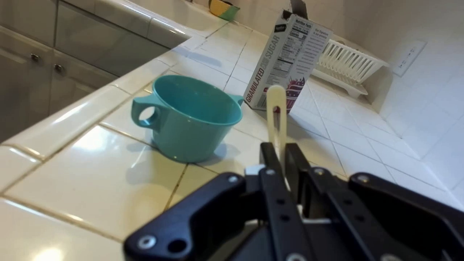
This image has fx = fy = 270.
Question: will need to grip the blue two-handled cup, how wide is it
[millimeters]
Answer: around 92 mm

